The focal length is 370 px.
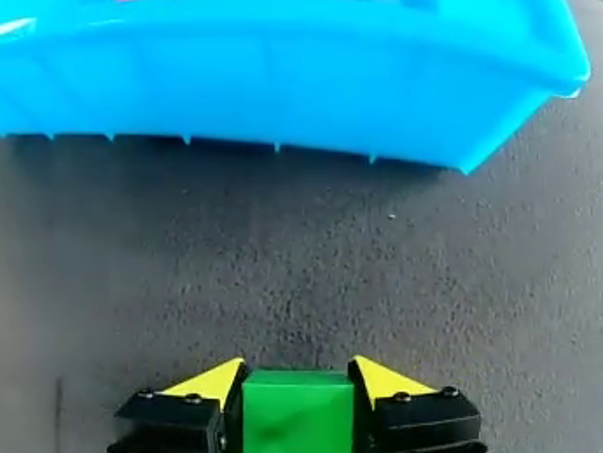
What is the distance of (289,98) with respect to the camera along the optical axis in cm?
10.1

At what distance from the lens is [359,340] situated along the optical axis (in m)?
0.12

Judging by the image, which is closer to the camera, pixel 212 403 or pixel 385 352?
pixel 212 403

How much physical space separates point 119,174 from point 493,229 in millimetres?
145

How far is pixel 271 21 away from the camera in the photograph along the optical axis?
0.07 metres

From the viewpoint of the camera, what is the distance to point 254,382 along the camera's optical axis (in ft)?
0.29

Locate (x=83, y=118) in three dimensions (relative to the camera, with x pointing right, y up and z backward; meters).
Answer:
(-0.083, 0.041, -0.118)

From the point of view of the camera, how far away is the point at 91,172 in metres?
0.13

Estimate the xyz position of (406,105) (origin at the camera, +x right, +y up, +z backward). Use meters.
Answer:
(0.029, 0.034, -0.097)

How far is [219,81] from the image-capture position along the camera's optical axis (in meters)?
0.09

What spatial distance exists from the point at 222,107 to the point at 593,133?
174 mm

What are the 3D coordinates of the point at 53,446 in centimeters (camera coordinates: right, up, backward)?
(-9.9, -8.6, -10.2)

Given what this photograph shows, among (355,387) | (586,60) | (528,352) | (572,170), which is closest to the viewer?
(586,60)

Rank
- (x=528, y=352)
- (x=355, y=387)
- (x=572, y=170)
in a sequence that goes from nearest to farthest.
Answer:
(x=355, y=387)
(x=528, y=352)
(x=572, y=170)

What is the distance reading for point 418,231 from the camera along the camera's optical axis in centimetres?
12.6

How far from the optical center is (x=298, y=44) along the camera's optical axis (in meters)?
0.08

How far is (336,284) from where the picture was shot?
12.1cm

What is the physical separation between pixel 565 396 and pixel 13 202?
0.25 meters

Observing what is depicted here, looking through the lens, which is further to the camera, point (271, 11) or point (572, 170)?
point (572, 170)

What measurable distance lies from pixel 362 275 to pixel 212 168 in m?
0.07

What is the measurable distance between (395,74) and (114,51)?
7.2 cm

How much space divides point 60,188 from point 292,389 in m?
0.12

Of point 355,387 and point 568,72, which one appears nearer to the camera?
point 568,72
